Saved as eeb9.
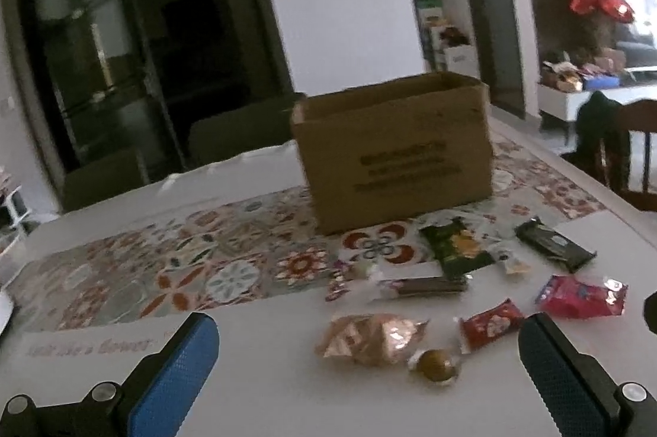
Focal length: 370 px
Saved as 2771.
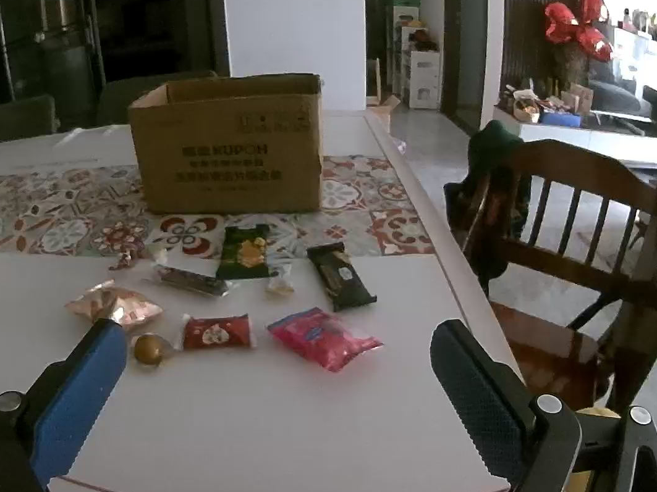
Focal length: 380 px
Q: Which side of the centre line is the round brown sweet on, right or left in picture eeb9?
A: right
